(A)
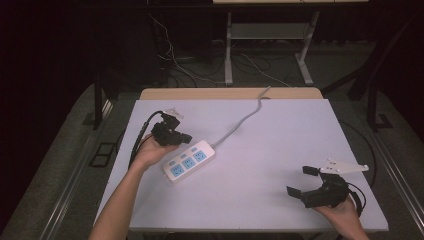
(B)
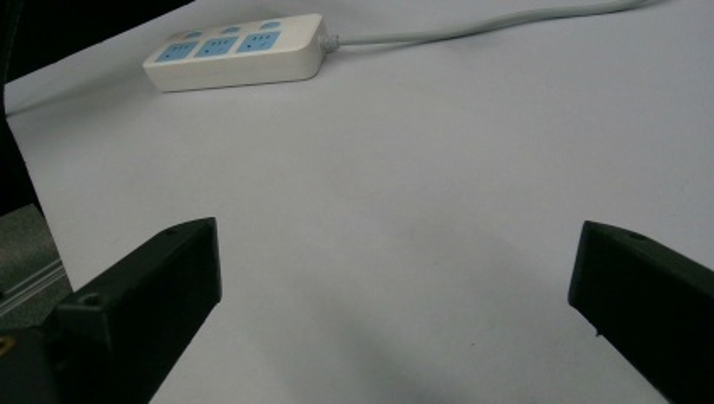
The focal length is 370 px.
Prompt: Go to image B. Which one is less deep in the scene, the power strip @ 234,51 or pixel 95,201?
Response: Pixel 95,201.

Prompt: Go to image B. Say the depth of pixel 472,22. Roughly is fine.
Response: 307 millimetres.

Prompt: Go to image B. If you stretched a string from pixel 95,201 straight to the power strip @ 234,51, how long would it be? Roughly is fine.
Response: 160 millimetres.

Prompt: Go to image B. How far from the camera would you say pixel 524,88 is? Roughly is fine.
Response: 247 millimetres.

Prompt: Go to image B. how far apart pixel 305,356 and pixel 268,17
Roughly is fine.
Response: 375 millimetres.

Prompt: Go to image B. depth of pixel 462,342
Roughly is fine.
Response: 154 millimetres.

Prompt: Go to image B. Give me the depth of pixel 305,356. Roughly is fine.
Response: 164 millimetres.

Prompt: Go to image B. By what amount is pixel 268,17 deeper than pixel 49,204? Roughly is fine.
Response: 132 millimetres.

